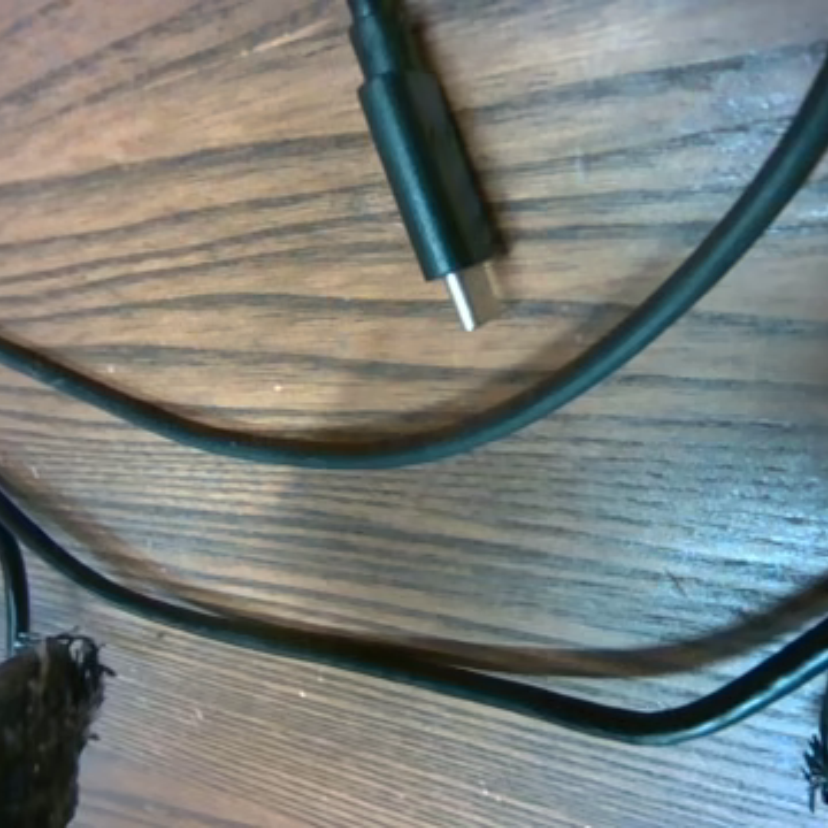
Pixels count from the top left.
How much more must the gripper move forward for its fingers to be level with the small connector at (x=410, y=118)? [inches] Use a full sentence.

In the pointing direction, the distance still to close between the jaws and the small connector at (x=410, y=118) is 0.7 in.

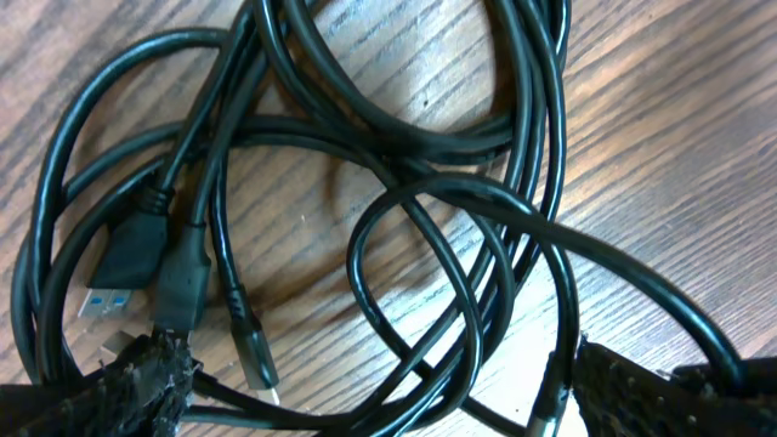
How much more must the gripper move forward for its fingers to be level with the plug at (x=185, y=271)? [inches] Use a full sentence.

In the pointing direction, the distance still to close between the jaws and the plug at (x=185, y=271) is 1.1 in.

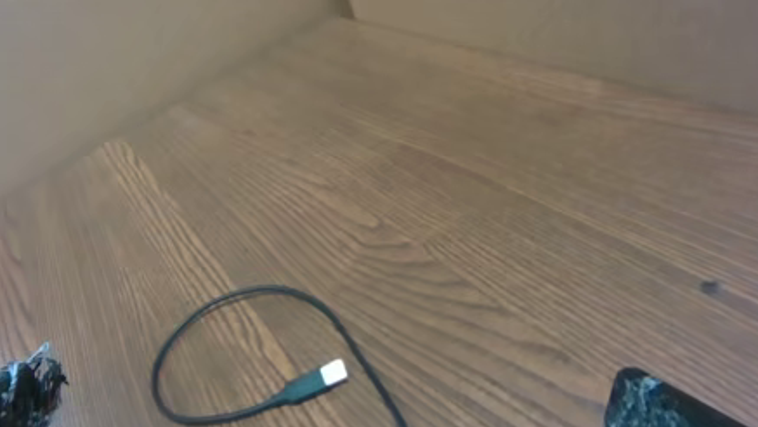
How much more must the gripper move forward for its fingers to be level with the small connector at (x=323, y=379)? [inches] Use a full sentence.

In the pointing direction, the distance still to close between the jaws and the small connector at (x=323, y=379) is 7.8 in.

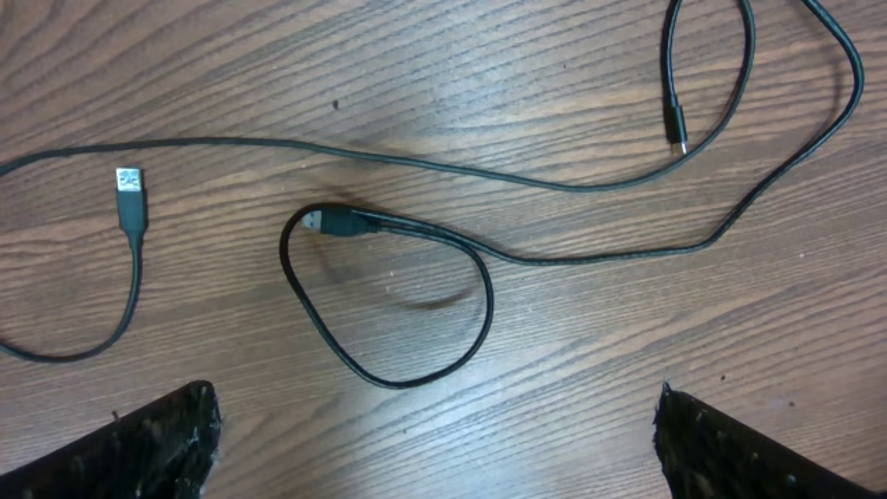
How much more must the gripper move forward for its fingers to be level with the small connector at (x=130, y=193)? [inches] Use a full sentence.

In the pointing direction, the distance still to close between the jaws and the small connector at (x=130, y=193) is 7.2 in.

